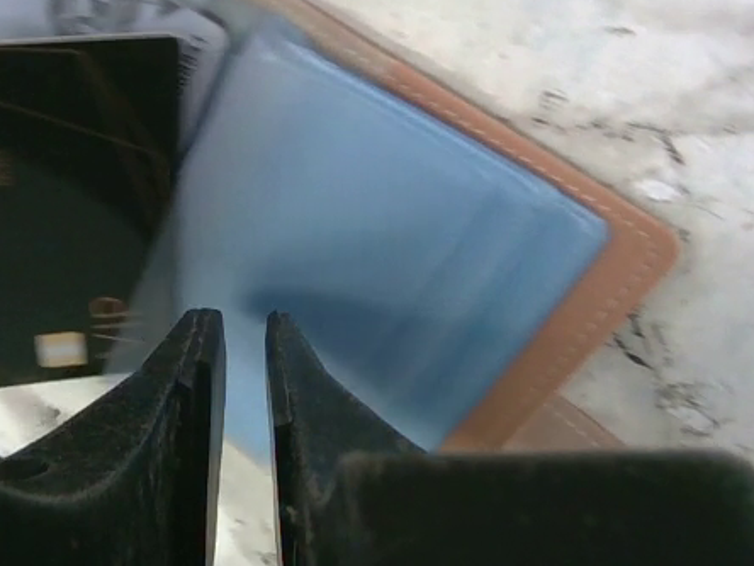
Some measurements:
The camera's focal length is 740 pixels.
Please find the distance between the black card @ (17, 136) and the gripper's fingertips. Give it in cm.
5.7
